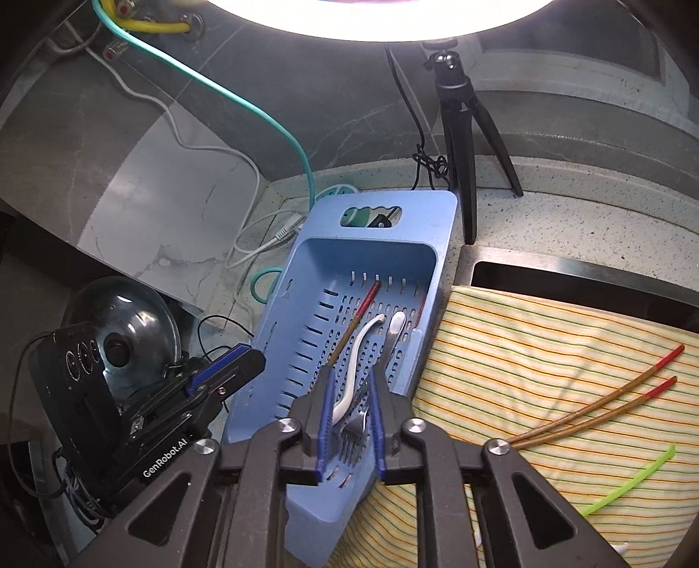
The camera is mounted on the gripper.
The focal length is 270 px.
please estimate depth for pixel (519,246)
A rough figure will do. Spell it out.
Twenty-six centimetres
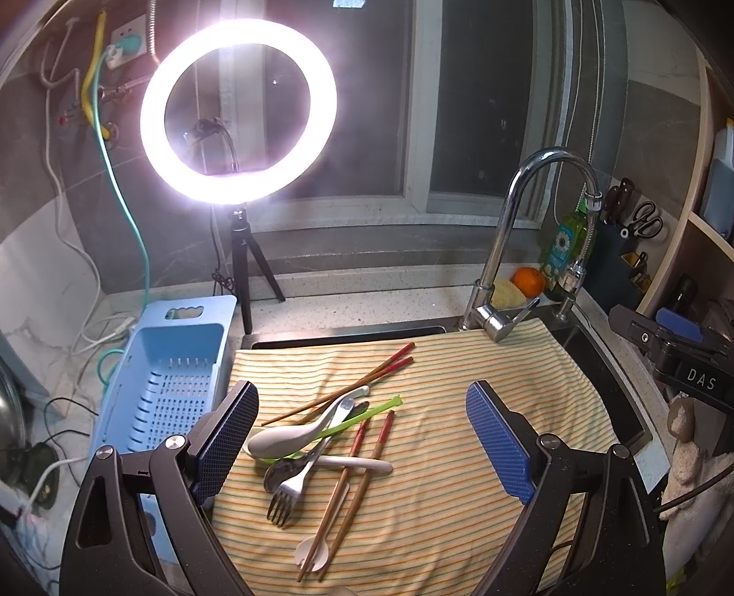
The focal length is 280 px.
please estimate depth for the striped cloth seen at (458,412)
A rough figure will do. Spell it out.
Thirty-three centimetres
